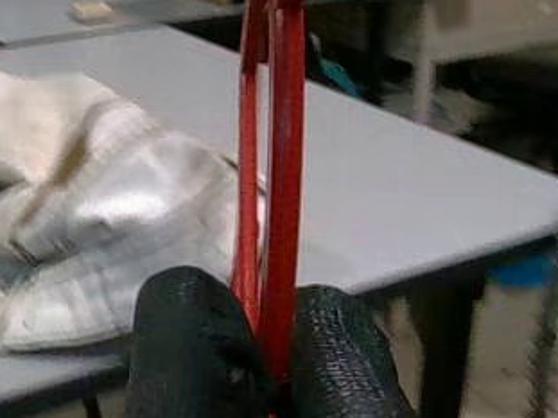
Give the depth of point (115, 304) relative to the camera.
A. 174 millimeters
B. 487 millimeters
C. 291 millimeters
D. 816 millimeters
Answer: C
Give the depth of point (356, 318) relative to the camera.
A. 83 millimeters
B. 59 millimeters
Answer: A
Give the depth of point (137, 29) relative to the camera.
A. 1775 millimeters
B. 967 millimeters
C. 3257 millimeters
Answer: B
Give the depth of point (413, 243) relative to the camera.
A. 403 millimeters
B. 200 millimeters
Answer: A
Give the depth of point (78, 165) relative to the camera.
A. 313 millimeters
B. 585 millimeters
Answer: A
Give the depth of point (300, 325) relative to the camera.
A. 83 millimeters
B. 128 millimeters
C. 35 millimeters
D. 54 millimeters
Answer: A
